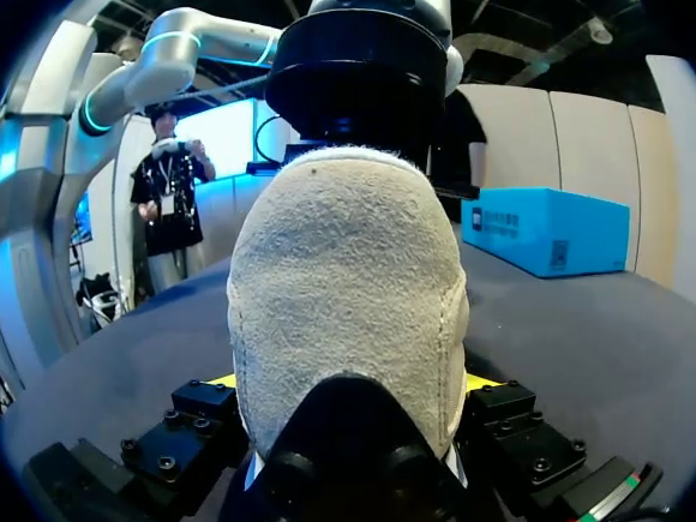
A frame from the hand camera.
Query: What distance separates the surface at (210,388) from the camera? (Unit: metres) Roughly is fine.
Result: 0.08 metres.
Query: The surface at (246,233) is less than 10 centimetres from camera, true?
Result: Yep.
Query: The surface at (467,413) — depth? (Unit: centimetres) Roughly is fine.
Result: 7 centimetres.
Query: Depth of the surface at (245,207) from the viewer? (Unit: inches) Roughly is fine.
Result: 75 inches.
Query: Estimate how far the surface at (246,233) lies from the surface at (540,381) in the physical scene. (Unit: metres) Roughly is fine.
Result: 0.19 metres.
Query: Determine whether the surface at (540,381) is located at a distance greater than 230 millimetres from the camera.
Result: Nope.
